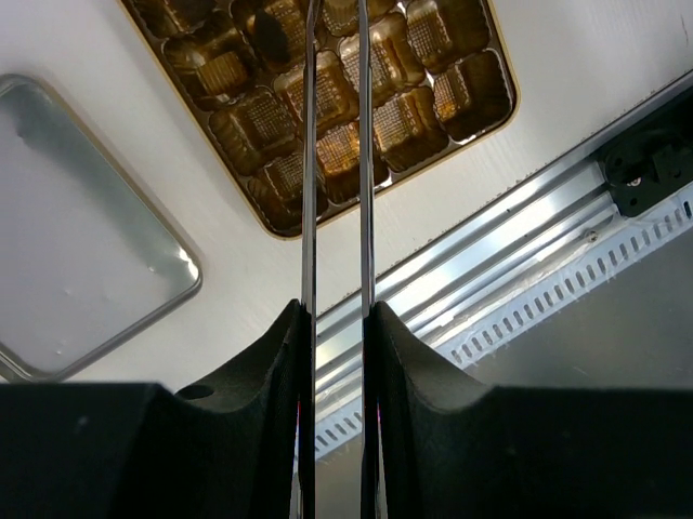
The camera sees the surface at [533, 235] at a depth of 14 in.
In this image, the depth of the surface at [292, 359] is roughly 4 in.
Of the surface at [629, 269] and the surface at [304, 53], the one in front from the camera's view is the surface at [304, 53].
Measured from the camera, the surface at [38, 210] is 12 in away.
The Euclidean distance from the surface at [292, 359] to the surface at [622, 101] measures 14 in.
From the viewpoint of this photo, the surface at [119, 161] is 12 in away.
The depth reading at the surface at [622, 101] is 13 in.
